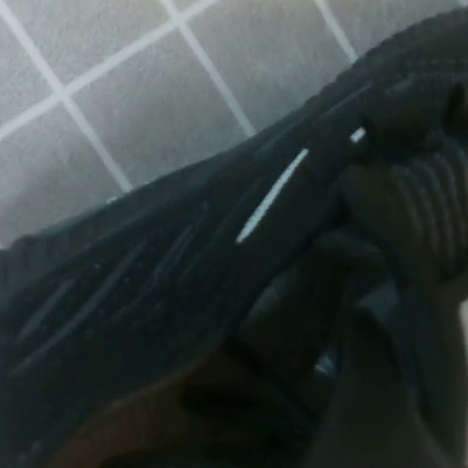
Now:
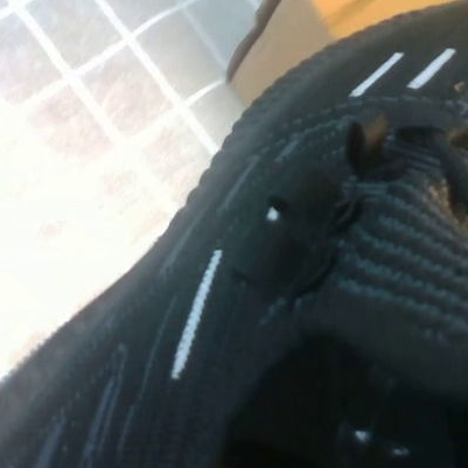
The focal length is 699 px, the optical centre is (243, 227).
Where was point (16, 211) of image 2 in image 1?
out of view
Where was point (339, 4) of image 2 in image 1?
out of view
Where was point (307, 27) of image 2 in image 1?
out of view
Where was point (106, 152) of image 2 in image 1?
out of view
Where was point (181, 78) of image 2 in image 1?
out of view
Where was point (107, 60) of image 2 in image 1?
out of view
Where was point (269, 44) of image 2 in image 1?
out of view
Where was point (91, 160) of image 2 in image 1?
out of view
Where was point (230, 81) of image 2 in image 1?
out of view
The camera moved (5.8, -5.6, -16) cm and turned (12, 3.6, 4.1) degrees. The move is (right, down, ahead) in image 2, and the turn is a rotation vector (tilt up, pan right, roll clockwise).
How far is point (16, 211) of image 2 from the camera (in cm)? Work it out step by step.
Match in image 1: out of view, so can't triangulate
Depth ~ 37.0 cm
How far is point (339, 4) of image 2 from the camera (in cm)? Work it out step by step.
Match in image 1: out of view, so can't triangulate
Depth ~ 41.4 cm
